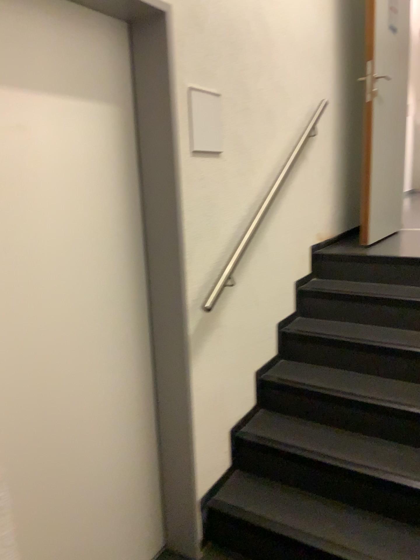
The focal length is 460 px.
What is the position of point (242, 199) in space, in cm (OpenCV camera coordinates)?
(15, -33, 206)

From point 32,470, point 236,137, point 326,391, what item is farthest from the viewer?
point 326,391

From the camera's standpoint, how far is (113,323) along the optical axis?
159 cm

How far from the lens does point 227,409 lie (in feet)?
6.84

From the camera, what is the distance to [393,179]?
3.56 metres

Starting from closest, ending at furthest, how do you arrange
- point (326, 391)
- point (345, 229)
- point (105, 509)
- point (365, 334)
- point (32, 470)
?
point (32, 470)
point (105, 509)
point (326, 391)
point (365, 334)
point (345, 229)

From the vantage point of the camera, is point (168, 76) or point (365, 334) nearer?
point (168, 76)

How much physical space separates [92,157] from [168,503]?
136 cm

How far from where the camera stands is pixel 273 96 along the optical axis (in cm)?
228

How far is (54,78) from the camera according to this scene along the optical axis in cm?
130

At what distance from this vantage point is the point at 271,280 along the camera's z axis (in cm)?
242

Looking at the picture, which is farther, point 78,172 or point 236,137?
point 236,137

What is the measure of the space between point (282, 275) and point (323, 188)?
0.86 metres

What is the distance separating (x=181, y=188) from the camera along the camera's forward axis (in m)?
1.63

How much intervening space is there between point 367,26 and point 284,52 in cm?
79

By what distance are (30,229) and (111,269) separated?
0.35 meters

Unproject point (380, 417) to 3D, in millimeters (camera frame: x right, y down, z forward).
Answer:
(745, 625, 2016)

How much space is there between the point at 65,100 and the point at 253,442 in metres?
1.56

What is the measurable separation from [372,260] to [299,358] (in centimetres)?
81

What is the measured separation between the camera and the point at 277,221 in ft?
7.93

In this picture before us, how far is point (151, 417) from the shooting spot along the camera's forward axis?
1.79 m

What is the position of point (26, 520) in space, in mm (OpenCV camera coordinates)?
(-516, 697, 1311)
